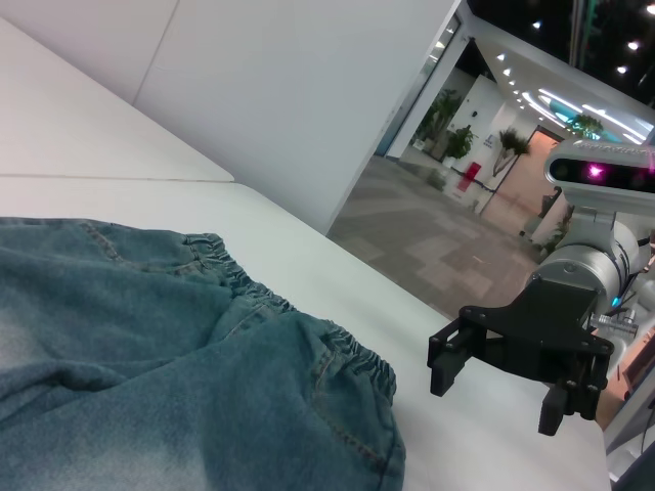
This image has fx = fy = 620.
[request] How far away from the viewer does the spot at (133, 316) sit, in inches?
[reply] 16.7 in
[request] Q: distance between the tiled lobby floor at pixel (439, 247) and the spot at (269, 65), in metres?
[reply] 3.653 m
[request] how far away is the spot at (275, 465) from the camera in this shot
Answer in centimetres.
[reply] 36.7 cm
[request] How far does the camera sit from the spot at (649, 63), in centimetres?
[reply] 512.9 cm
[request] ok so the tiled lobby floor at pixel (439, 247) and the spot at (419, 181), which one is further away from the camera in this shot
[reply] The spot at (419, 181)
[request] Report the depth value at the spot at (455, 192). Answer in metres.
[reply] 5.886 m
